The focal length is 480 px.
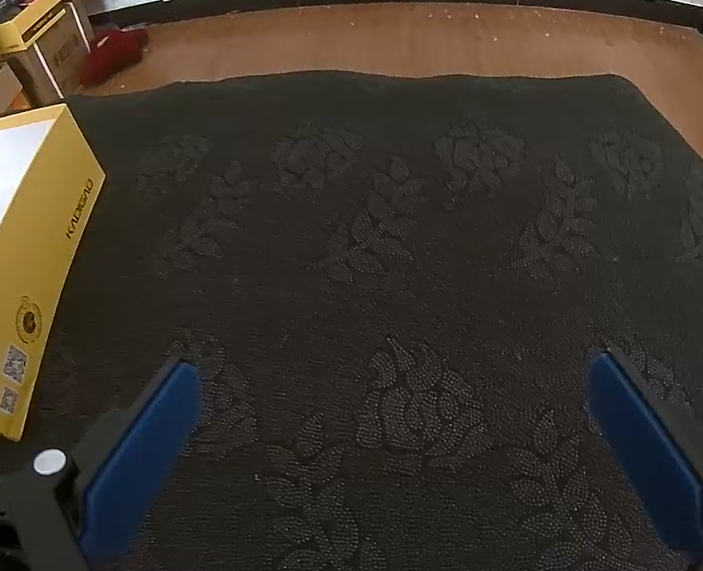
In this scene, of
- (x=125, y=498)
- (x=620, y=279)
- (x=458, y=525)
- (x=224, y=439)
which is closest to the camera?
(x=125, y=498)

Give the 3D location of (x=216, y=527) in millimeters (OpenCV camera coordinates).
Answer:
(-96, 170, 293)

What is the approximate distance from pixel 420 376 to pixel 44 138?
0.391 meters

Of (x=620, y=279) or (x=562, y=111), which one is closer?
(x=620, y=279)

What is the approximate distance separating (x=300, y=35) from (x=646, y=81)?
3.700 feet

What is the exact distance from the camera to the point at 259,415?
336 mm

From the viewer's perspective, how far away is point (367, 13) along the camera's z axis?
1.436 metres

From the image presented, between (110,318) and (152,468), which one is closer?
(152,468)

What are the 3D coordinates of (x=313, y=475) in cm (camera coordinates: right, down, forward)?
(-2.8, 13.1, 30.9)

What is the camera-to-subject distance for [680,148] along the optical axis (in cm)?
43.0

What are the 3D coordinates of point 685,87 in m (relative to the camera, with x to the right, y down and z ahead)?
(1.060, -0.606, 1.149)

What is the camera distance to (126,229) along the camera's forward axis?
0.439m

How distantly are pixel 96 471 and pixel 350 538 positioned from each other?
0.255m

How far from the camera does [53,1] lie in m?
1.100

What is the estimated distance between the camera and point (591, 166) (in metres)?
0.427

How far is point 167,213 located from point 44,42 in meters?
1.284

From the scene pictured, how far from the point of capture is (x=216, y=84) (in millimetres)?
551

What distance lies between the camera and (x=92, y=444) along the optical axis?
7.8 centimetres

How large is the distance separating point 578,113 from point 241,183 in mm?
376

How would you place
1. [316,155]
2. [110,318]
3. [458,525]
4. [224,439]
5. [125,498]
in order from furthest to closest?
[316,155]
[110,318]
[224,439]
[458,525]
[125,498]

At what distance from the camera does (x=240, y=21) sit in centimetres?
148.6

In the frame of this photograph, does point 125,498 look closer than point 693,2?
Yes

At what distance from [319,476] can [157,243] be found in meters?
0.259
